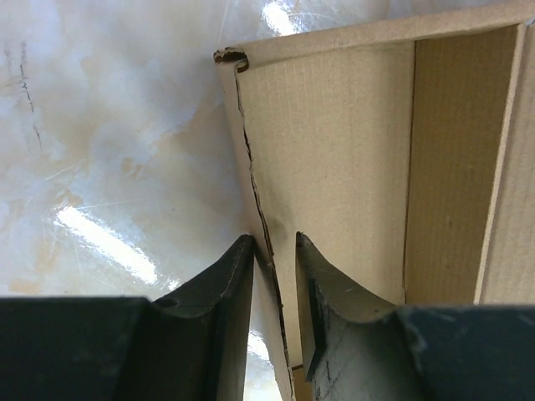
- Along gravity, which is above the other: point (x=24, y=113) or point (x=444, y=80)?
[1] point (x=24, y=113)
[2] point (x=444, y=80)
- 2
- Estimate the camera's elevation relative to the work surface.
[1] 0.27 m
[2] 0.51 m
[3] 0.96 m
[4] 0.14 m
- 4
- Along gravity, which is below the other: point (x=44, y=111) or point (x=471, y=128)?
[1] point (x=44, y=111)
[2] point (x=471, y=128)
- 1
